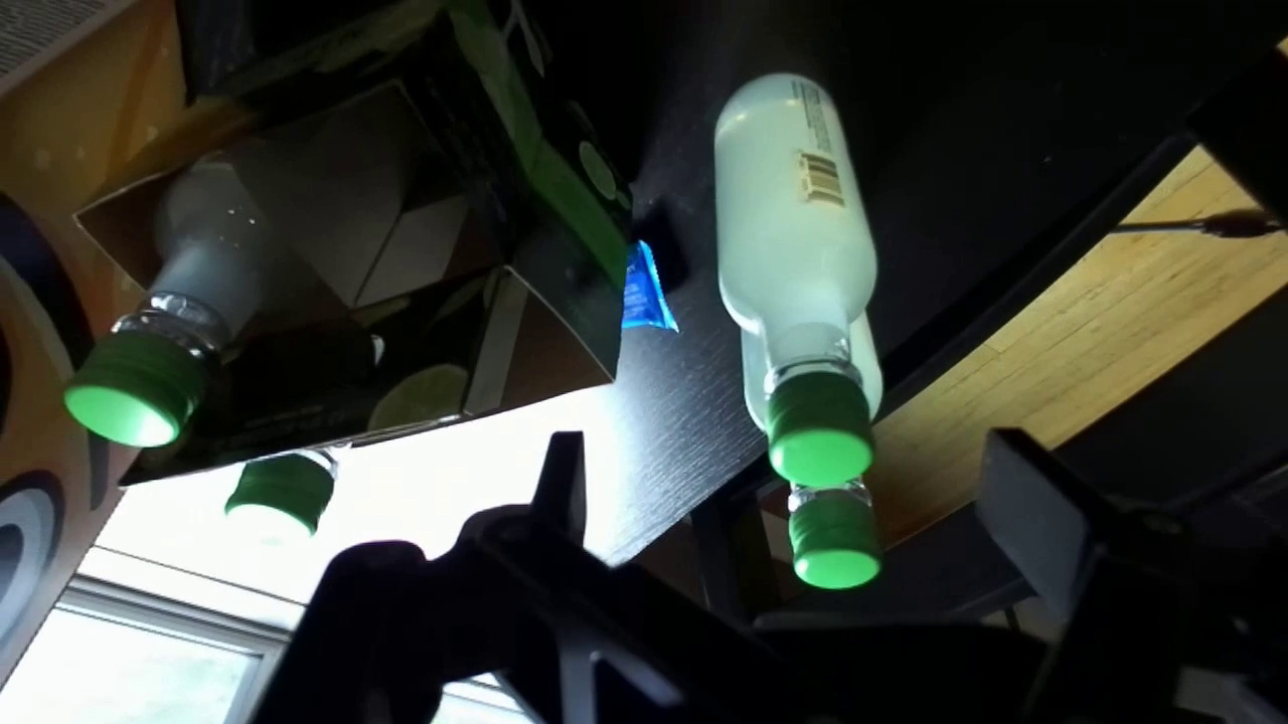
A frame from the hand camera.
How wide does the hand have to open to take the bottle seen at x=793, y=237? A rough figure will do. Tell me briefly.

About 2 in, judging by the image.

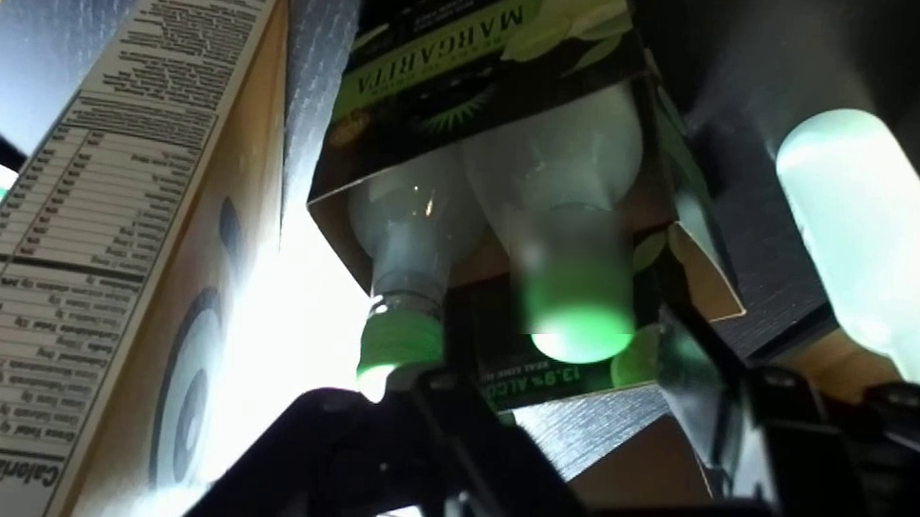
How wide does the hand have to open to take the green cap seen at x=577, y=292? A rough figure will do. Tell me briefly.

About 1 in, judging by the image.

